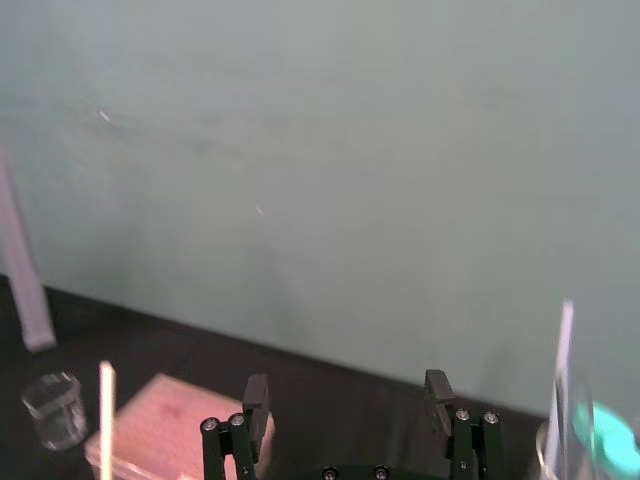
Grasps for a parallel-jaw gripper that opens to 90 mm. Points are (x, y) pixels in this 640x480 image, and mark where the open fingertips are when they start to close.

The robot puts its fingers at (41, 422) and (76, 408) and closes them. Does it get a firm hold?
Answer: No

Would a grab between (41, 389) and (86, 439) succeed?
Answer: Yes

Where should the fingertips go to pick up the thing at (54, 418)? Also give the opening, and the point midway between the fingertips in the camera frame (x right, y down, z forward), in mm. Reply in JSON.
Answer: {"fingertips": [[16, 433], [97, 399]], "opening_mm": 61, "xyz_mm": [-236, 151, 348]}

